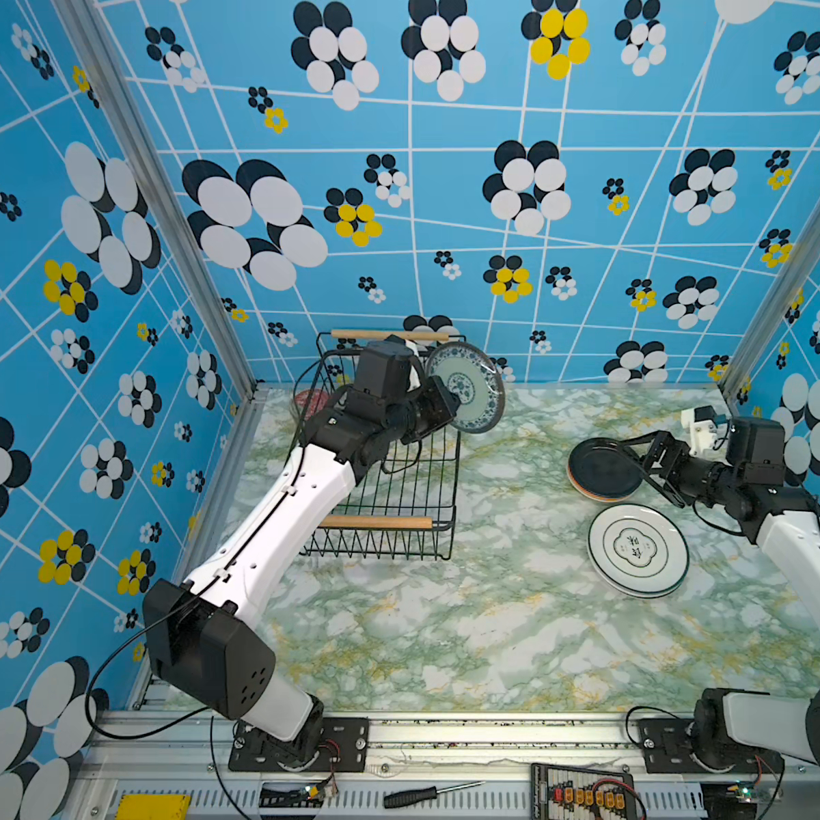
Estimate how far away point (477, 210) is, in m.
0.938
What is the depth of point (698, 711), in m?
0.689
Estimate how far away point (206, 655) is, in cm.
41.2
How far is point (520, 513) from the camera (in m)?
1.009
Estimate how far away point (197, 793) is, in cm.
72.0
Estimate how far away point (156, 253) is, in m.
0.908
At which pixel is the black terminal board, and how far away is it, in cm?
(560, 790), 70.2 cm
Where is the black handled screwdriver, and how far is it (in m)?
(425, 793), 0.712 m
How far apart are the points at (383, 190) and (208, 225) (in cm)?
34.5
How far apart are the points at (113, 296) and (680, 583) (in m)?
1.051
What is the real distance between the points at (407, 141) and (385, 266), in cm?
24.3
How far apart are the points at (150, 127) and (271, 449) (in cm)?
61.7
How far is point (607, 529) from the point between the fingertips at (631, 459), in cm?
18.5
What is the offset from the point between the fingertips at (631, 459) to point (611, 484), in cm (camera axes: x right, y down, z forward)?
2.4, 6.0, 18.2
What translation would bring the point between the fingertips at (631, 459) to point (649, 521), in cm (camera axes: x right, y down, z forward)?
7.8, 12.5, 12.5
